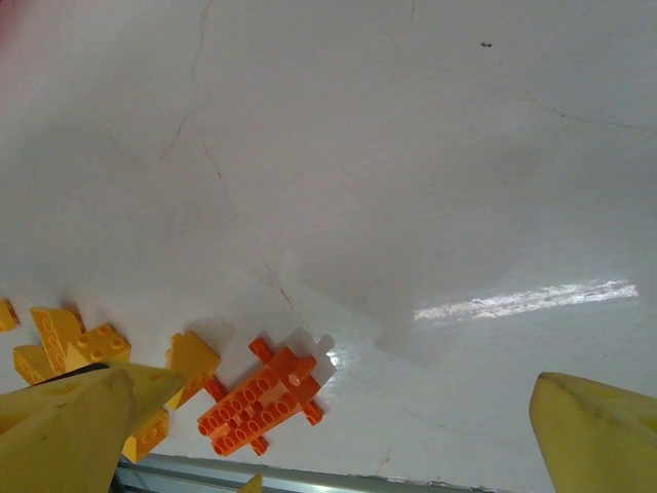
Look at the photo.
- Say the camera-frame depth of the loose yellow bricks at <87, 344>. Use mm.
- 301 mm
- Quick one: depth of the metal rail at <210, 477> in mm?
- 327 mm
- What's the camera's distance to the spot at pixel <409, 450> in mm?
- 213 mm
